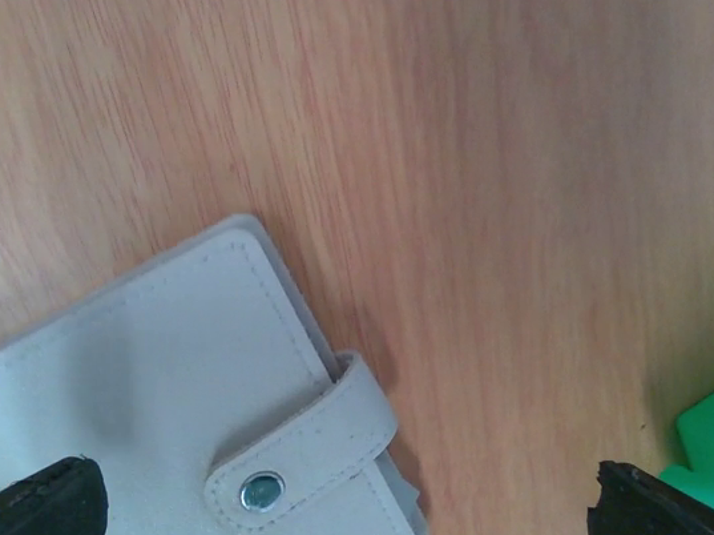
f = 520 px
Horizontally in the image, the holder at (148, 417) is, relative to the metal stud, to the left.
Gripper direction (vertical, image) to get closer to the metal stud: down.
